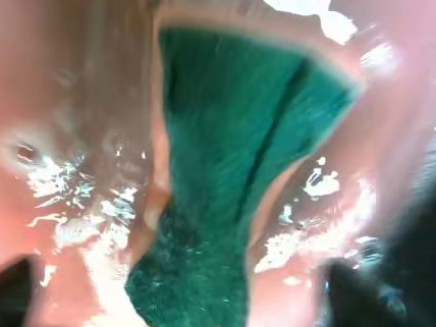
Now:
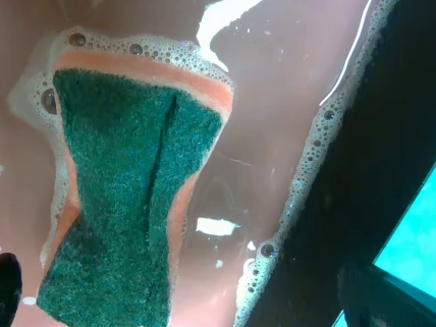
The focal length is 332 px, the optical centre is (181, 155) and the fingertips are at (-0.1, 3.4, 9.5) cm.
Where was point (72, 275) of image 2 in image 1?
[161, 264]
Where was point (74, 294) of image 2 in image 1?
[158, 288]
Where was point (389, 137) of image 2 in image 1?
out of view
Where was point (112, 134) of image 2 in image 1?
[226, 103]
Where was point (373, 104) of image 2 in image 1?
out of view
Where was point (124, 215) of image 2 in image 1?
[227, 203]
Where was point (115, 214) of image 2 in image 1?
[218, 200]
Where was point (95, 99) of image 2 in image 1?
[210, 57]
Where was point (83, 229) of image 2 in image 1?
[173, 216]
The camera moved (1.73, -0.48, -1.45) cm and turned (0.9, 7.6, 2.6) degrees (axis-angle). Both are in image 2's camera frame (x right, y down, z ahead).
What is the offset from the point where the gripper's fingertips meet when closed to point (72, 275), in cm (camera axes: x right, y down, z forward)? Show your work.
Same point in image 1: (161, 264)
Lens distortion: small
With the camera's turn undone = (161, 264) rotated by (-0.9, -7.6, -2.6) degrees = (121, 273)
Shift in x = 121 - 72 = 49 px
Pixels from centre = 121 - 181 = -60 px
Depth = (focal length * move right - pixels from centre * move ahead) / shift = (332 * 1.73 - (-60) * (-1.45)) / 49 = (574.36 - 87) / 49 = 487.36 / 49 = 9.9 cm
Right of the camera = (x - centre x) * depth / focal length = (72 - 181) * 9.9 / 332 = -3.3 cm
Down from the camera = (y - centre y) * depth / focal length = (275 - 155) * 9.9 / 332 = 3.6 cm
Offset = (right, down, depth) - fingertips = (-3.3, 3.6, 9.9) - (-0.1, 3.4, 9.5) = (-3.2, 0.2, 0.4) cm
Would closing now pinch that exact spot? maybe
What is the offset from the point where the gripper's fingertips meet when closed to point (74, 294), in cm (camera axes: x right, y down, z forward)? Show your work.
Same point in image 1: (158, 288)
Lens distortion: small
With the camera's turn undone = (158, 288) rotated by (-0.9, -7.6, -2.6) degrees = (119, 298)
Shift in x = 119 - 74 = 45 px
Pixels from centre = 119 - 181 = -62 px
Depth = (focal length * move right - pixels from centre * move ahead) / shift = (332 * 1.73 - (-62) * (-1.45)) / 45 = (574.36 - 89.9) / 45 = 484.46 / 45 = 10.8 cm
Right of the camera = (x - centre x) * depth / focal length = (74 - 181) * 10.8 / 332 = -3.5 cm
Down from the camera = (y - centre y) * depth / focal length = (294 - 155) * 10.8 / 332 = 4.5 cm
Offset = (right, down, depth) - fingertips = (-3.5, 4.5, 10.8) - (-0.1, 3.4, 9.5) = (-3.4, 1.1, 1.3) cm
Would closing now pinch that exact spot? maybe
